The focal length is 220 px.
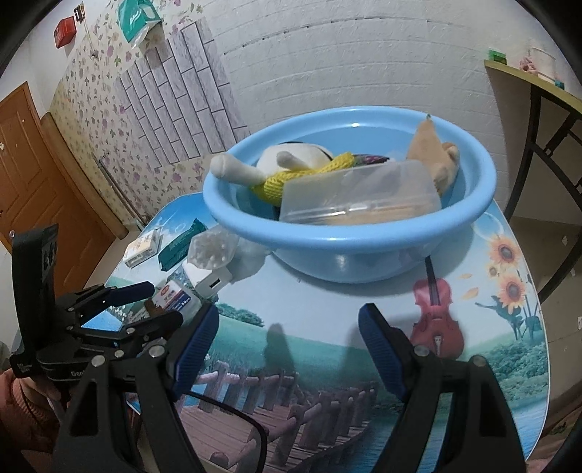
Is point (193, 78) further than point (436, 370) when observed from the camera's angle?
Yes

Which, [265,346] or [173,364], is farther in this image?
[265,346]

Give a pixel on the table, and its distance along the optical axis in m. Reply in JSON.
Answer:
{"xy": [327, 328], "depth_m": 0.162}

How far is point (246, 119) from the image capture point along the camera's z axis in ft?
2.425

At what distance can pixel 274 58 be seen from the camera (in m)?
0.535

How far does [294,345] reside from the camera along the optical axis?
0.158 meters

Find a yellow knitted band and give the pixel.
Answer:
[290,175]

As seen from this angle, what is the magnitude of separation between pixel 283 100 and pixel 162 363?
800mm

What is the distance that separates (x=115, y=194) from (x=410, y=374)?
1.970m

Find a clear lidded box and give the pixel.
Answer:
(360, 197)

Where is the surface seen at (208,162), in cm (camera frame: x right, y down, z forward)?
(-37.0, -38.6, 94.0)

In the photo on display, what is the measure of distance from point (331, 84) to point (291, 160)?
0.640m

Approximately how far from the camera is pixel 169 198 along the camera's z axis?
1.208m

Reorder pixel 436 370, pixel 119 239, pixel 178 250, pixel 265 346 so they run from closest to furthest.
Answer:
pixel 436 370
pixel 265 346
pixel 178 250
pixel 119 239

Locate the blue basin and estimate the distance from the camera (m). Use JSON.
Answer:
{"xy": [349, 233], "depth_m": 0.091}

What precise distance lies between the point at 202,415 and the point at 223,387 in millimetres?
32

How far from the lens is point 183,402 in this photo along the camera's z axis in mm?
137

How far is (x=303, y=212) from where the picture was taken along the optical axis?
0.380ft

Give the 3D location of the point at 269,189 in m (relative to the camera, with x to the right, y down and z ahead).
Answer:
(-0.015, -0.044, 0.172)

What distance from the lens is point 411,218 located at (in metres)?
0.096

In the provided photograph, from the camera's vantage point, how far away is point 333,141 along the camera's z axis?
0.882 ft
